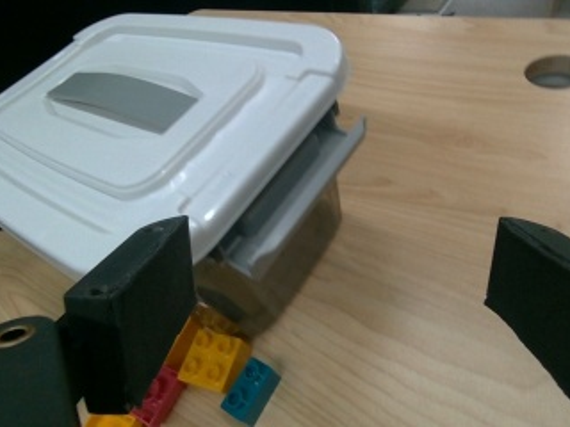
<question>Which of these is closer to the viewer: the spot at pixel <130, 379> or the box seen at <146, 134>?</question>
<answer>The spot at pixel <130, 379>.</answer>
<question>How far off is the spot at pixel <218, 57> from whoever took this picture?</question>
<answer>22.8 centimetres.</answer>
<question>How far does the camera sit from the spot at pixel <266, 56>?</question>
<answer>21.8 centimetres.</answer>
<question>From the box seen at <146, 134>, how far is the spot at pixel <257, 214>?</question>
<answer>7.3 centimetres.</answer>
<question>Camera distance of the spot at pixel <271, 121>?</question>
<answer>17.7 centimetres.</answer>
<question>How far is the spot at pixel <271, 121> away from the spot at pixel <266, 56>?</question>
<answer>6.2 centimetres.</answer>
